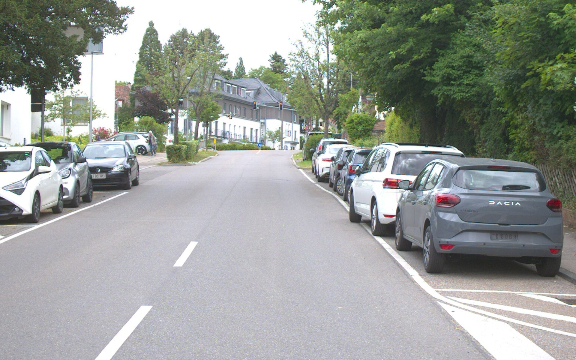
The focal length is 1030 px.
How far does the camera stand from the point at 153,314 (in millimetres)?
9866

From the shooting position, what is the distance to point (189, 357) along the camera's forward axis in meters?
8.04

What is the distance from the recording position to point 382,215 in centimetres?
1831

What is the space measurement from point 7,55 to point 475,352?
16430mm

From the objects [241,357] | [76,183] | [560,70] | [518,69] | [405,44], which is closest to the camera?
[241,357]

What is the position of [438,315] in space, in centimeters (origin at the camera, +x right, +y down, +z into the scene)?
(153, 139, 1033)

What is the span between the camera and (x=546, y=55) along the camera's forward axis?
2061 cm

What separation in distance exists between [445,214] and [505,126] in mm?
13051

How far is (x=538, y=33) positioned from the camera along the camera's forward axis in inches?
785

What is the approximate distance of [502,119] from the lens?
25820 millimetres

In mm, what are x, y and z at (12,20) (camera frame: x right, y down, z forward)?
(-5917, -3345, 22264)

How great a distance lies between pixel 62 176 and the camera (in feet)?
69.5

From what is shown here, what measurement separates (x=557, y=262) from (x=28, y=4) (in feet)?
48.0

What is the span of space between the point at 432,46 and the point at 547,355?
21763mm

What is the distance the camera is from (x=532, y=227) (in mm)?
12914

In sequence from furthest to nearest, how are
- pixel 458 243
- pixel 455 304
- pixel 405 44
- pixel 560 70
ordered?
pixel 405 44 > pixel 560 70 > pixel 458 243 > pixel 455 304

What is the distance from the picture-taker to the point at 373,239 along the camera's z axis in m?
17.7

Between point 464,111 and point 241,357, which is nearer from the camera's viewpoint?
point 241,357

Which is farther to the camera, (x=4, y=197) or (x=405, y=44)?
(x=405, y=44)

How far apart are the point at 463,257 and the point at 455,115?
69.6 feet

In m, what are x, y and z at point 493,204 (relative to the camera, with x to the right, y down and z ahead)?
(2.60, 0.35, 12.89)

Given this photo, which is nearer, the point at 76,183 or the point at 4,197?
the point at 4,197

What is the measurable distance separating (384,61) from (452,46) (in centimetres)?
211
